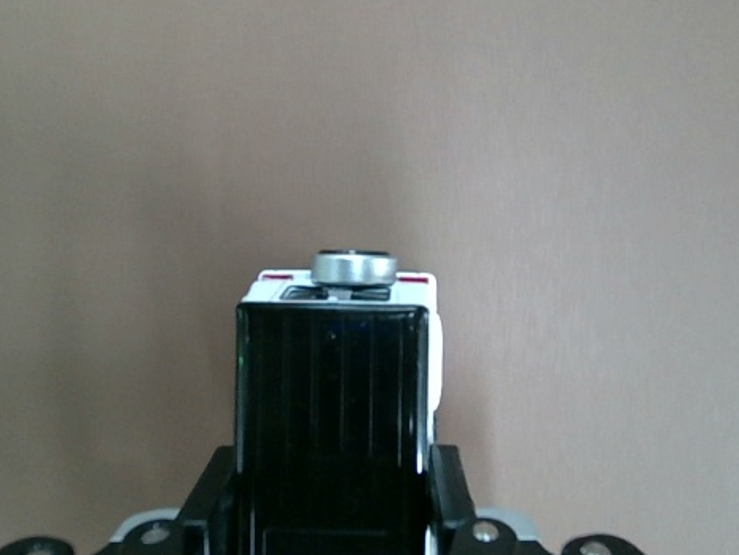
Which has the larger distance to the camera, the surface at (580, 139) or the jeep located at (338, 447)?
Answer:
The surface at (580, 139), by depth.
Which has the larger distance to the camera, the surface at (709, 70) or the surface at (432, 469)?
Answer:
The surface at (709, 70), by depth.
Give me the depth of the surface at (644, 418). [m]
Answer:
Somewhere near 0.178 m.
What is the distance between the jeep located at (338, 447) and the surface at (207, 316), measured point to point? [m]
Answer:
Estimated: 0.072 m.
